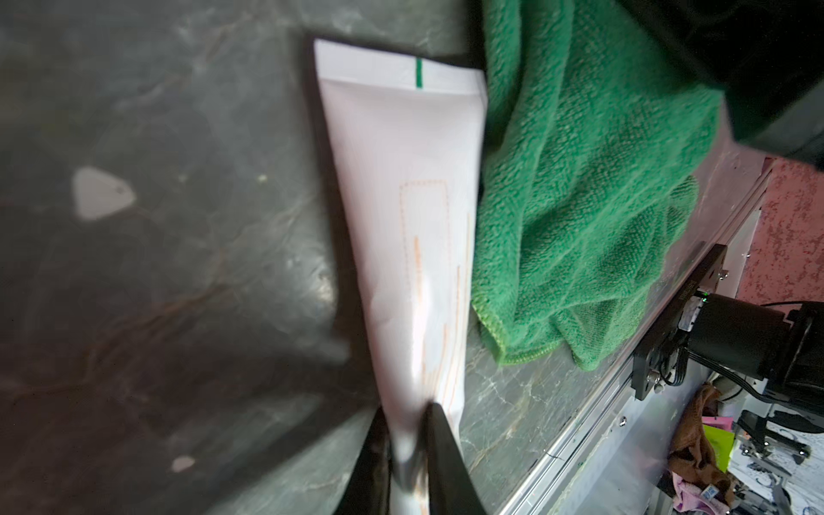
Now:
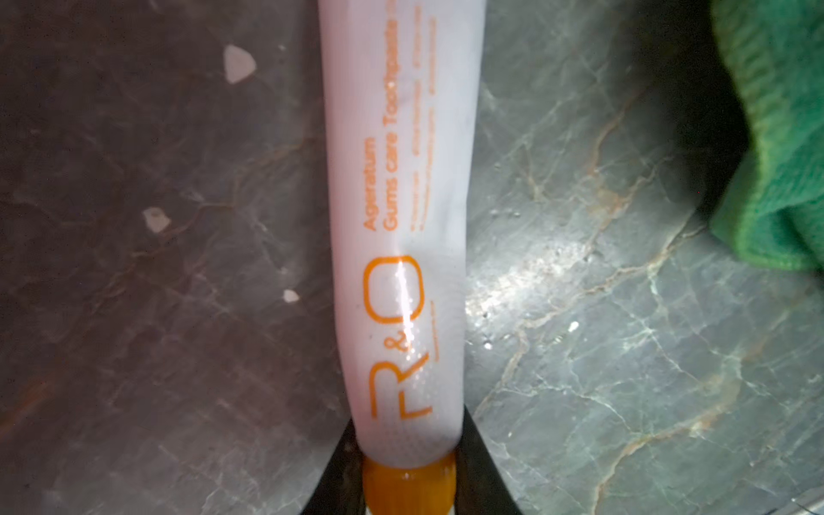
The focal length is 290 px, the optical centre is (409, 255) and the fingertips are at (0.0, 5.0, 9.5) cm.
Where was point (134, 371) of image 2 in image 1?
out of view
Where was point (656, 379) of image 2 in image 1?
[493, 412]
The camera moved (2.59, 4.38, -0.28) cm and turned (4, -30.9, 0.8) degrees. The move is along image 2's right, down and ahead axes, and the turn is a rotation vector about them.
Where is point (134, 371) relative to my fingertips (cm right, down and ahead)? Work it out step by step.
Match in image 1: out of view, so can't triangulate
Depth ≈ 9.3 cm
Right of the camera ≈ -8.9 cm
Down from the camera ≈ 3.5 cm
Offset = (right, down, depth) − fingertips = (-8.9, 3.5, 9.3) − (0.0, 5.0, 9.5) = (-8.9, -1.5, -0.2) cm
Between the fingers? no
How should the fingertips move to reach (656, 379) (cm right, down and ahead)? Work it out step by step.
Match in image 1: (493, 412)
Lens distortion: small
Corrected for the turn = (493, 412) rotated by (-4, 30.9, -0.8) degrees = (738, 512)
Shift in y = 512 − 379 = 133 px
Pixels from centre = 512 − 255 = 257 px
Depth = (focal length × move down − pixels from centre × move ahead) ÷ shift = (290 × 4.38 − 257 × (-0.28)) ÷ 133 = (1270.2 − (-71.96)) ÷ 133 = 1342.16 ÷ 133 = 10.1 cm
Right of the camera ≈ 8.7 cm
Down from the camera ≈ 4.1 cm
Offset = (right, down, depth) − fingertips = (8.7, 4.1, 10.1) − (0.0, 5.0, 9.5) = (8.7, -0.9, 0.6) cm
Between the fingers? no
